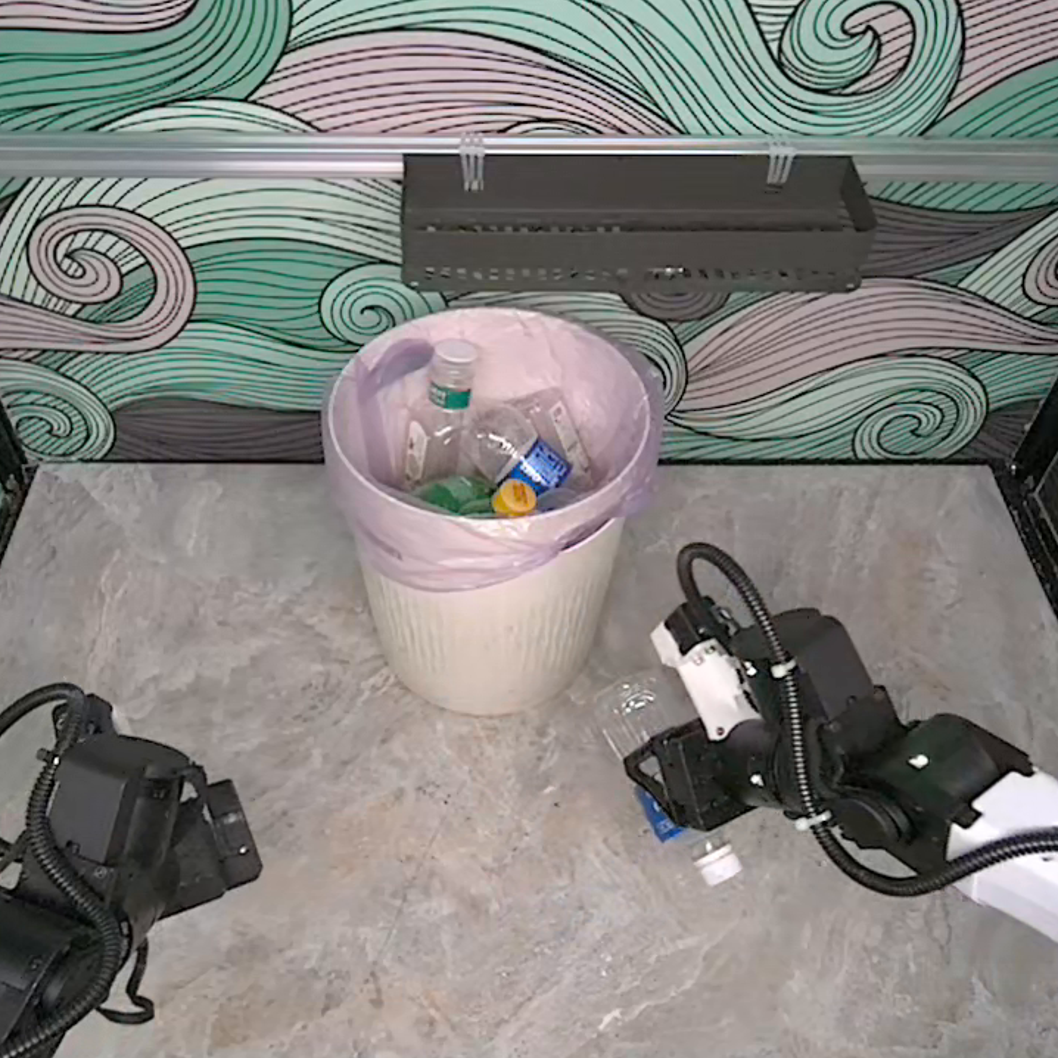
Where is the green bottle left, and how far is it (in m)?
(461, 495), 0.921 m
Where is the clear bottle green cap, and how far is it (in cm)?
(445, 450), 97.1 cm
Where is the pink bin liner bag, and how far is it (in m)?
(383, 377), 0.941 m
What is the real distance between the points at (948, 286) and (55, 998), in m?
1.033
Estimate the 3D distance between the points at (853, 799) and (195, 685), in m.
0.668
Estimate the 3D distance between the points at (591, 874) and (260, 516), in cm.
54.2
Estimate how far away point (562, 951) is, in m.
0.879
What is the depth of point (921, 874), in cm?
57.2
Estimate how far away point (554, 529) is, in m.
0.803
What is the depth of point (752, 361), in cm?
117.6
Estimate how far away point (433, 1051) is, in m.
0.832
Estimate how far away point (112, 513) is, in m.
1.195
